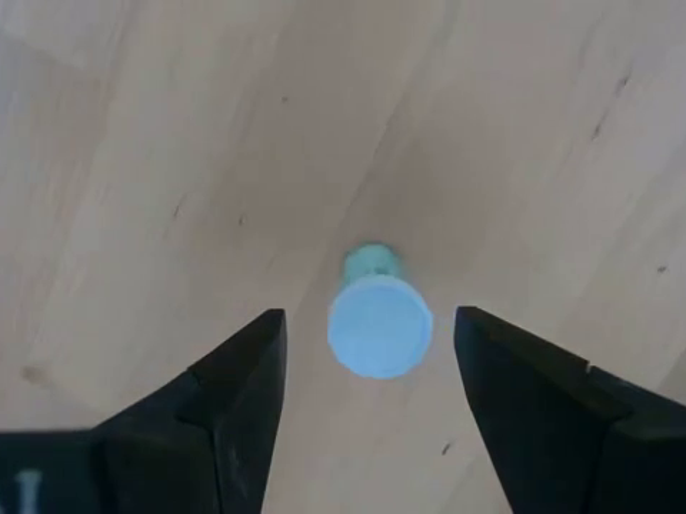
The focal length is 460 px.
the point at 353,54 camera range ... 16 cm
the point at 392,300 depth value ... 12 cm
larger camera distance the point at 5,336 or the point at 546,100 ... the point at 5,336
